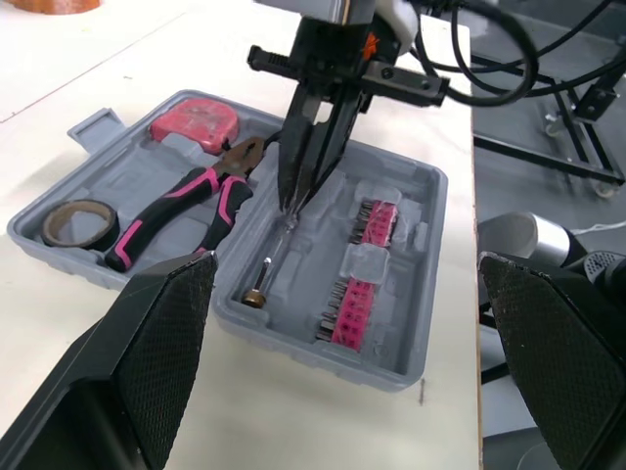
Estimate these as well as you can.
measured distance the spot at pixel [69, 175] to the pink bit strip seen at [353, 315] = 20 cm
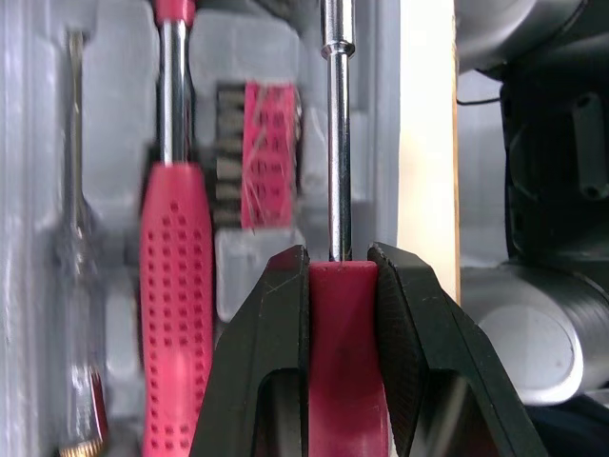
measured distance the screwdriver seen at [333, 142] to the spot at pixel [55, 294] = 9 cm
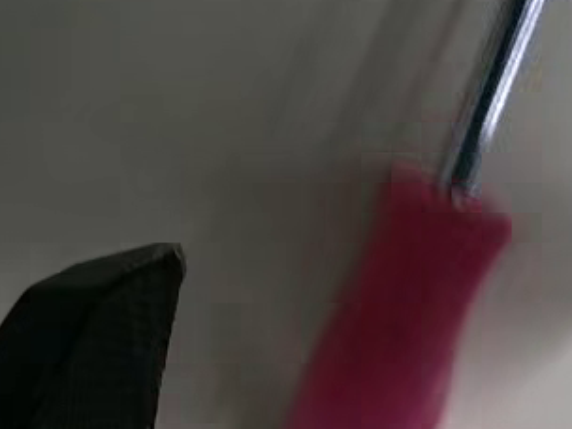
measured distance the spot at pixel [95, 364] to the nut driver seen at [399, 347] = 5 cm
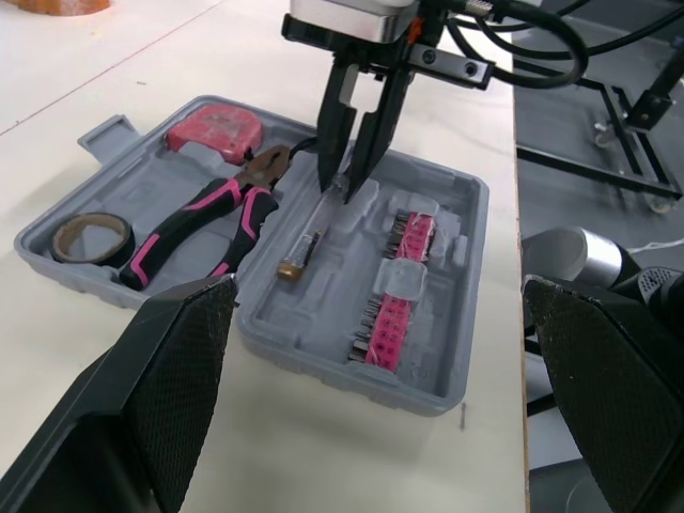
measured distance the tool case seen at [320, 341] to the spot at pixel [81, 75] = 35 cm
